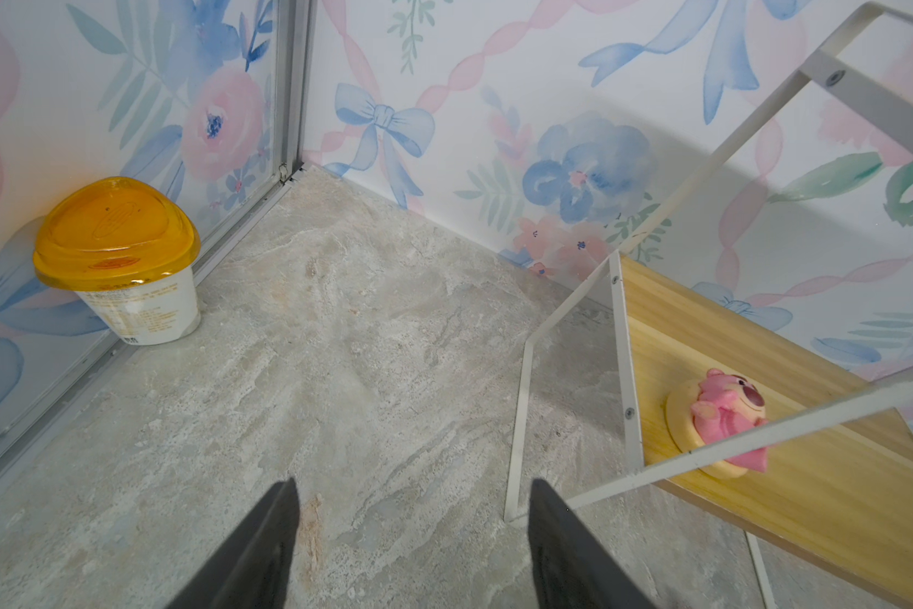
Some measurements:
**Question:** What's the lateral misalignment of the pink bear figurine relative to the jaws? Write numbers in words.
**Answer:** Right: nineteen centimetres

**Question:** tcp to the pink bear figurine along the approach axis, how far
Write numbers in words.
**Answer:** Ten centimetres

